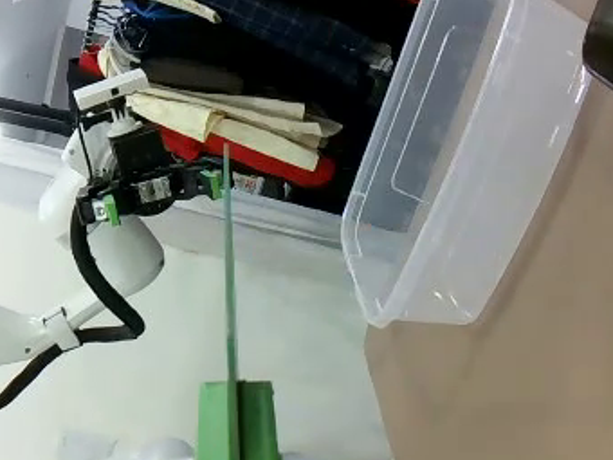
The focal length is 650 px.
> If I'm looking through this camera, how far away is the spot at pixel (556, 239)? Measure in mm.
about 499 mm
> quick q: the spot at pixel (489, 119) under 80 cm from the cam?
yep
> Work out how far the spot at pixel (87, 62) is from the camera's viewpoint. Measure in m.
about 1.828 m
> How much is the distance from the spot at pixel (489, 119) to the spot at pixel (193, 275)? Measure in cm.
about 145.9 cm
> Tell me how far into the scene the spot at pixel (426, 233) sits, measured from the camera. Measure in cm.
about 50.8 cm
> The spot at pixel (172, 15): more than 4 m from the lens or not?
nope
